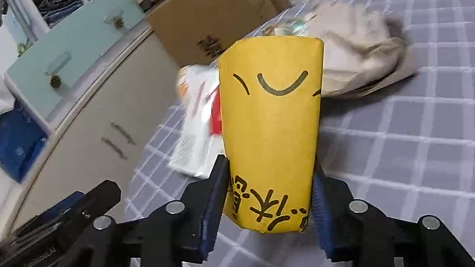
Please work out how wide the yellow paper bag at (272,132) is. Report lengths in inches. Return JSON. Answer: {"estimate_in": 1.8}
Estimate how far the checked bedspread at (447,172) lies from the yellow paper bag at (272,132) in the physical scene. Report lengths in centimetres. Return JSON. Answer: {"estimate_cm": 11.6}
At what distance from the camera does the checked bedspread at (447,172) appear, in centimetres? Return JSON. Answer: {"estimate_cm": 11.9}
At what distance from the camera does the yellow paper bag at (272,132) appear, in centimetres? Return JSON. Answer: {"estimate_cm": 9.9}
